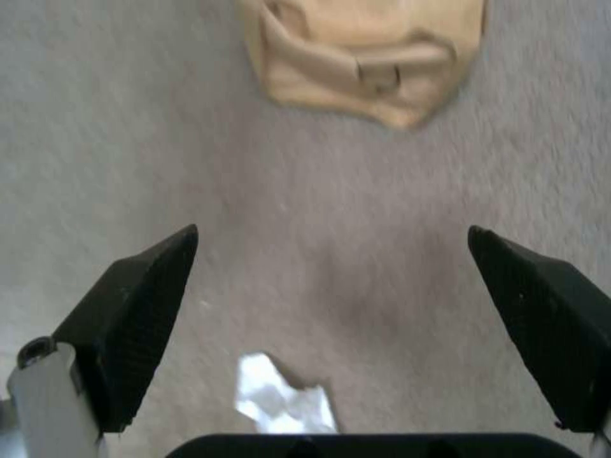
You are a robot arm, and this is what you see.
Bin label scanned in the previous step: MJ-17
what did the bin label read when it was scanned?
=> The bin label read MJ-17.
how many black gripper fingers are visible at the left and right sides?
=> There are two black gripper fingers.
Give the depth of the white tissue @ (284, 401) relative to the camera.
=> Roughly 233 mm
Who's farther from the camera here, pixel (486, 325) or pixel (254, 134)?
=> Pixel (254, 134)
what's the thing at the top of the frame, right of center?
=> a tan bag
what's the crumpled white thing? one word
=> tissue
